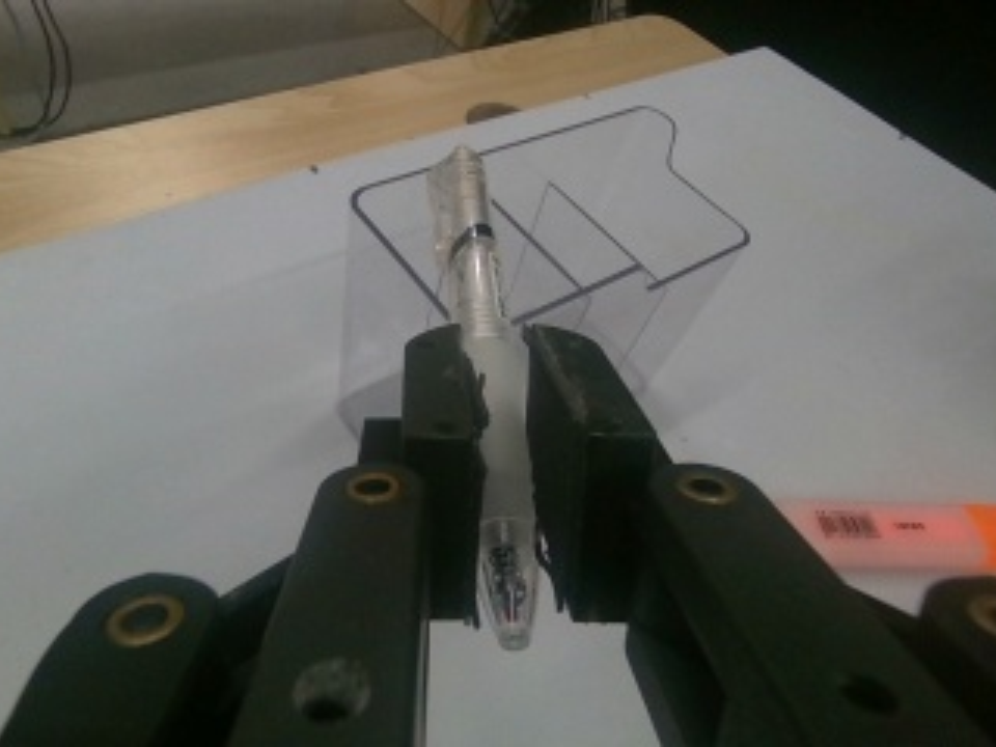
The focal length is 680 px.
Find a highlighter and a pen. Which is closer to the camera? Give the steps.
Highlighter: pixel (869, 536), depth ≈ 24.6 cm
Pen: pixel (505, 605), depth ≈ 8.5 cm
Compare the depths: 8.5 < 24.6
Answer: pen
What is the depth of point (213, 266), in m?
0.305
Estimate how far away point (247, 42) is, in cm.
173.0
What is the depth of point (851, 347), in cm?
33.2
